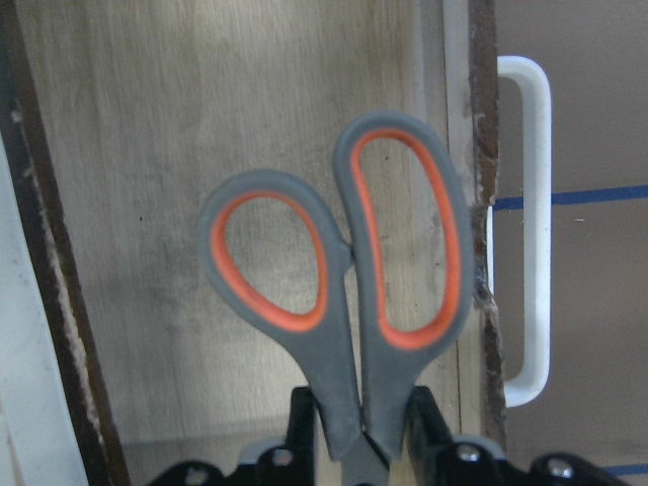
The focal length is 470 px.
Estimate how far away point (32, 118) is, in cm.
15.9
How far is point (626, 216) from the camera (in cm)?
36.6
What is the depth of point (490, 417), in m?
0.205
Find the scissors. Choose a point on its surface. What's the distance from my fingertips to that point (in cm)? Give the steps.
Where the fingertips would meet: pixel (361, 414), depth ≈ 16.0 cm
Scissors: pixel (362, 434), depth ≈ 14.5 cm
Ahead = object depth − fingertip depth = 14.5 − 16.0 = -1.5 cm
Right of the fingertips ≈ -0.1 cm
Down from the fingertips ≈ 0.1 cm
Total distance = √(ahead² + right² + down²) = √((-1.5)² + (-0.1)² + 0.1²) = 1.5 cm
